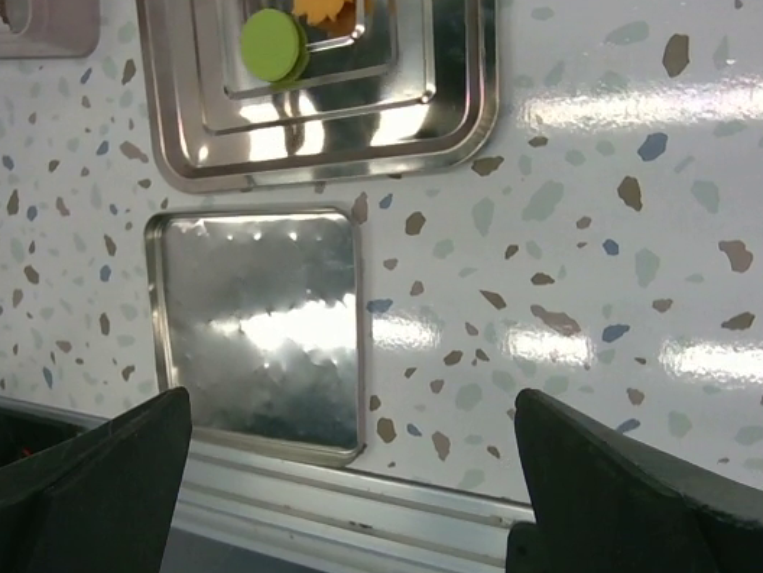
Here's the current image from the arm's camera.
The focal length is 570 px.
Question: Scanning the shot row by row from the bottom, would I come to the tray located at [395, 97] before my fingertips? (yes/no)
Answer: No.

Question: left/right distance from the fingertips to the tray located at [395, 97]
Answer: 2.5 cm right.

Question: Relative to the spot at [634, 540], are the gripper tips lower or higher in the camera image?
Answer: Higher.

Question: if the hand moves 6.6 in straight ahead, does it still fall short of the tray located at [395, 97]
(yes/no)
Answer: Yes.

